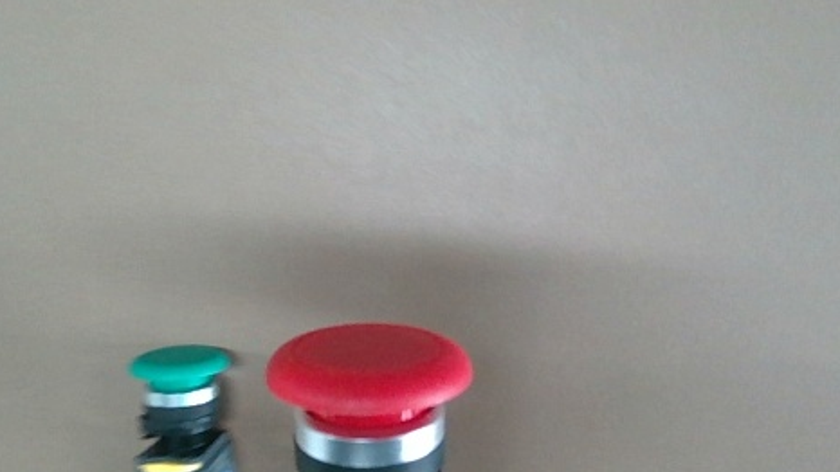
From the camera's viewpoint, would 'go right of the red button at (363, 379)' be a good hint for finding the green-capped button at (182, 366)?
No.
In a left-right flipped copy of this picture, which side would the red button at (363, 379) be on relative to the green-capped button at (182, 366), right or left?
Left.
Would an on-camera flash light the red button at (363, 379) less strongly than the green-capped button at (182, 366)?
No.
